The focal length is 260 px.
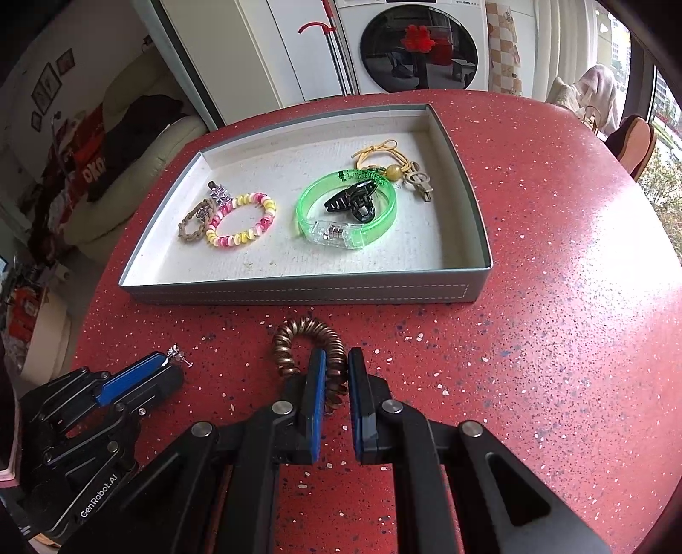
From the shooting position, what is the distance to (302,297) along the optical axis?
0.511 feet

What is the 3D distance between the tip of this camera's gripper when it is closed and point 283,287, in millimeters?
51

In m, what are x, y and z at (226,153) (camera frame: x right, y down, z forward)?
(-0.137, -0.177, 0.283)

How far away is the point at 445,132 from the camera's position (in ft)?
0.568

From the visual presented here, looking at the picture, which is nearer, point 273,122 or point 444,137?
point 444,137

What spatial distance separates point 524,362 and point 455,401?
0.157 ft

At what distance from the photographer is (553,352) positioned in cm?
11.3

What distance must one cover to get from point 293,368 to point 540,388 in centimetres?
14.2

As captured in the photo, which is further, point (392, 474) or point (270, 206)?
point (270, 206)

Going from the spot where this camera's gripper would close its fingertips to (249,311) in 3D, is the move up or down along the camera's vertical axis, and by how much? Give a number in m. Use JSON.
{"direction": "up", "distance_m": 0.022}

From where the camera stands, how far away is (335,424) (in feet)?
0.423

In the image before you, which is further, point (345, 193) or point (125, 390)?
point (345, 193)

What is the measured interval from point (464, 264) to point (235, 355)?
0.160 meters

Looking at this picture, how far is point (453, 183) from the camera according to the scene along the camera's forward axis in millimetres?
167

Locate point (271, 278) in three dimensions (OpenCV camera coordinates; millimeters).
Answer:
(-34, -7, 140)

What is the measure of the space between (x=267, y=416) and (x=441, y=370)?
0.096 metres

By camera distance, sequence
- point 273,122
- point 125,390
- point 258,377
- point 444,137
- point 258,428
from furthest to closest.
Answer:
point 273,122
point 444,137
point 258,377
point 125,390
point 258,428

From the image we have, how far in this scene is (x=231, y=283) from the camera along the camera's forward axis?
147 millimetres

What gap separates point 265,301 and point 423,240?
0.112 metres

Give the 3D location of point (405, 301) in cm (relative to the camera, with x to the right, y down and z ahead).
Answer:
(4.1, 0.6, 14.8)

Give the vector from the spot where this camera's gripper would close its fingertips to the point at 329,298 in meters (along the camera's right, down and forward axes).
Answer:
(-0.004, -0.032, 0.025)

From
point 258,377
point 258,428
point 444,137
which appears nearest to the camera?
point 258,428

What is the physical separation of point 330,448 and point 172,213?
0.924 feet

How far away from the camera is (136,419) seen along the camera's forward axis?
101mm

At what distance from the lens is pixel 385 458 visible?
0.219 feet

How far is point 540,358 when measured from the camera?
4.50 inches

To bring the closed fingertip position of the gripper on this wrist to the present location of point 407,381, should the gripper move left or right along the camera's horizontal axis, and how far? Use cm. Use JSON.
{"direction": "right", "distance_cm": 3.8}
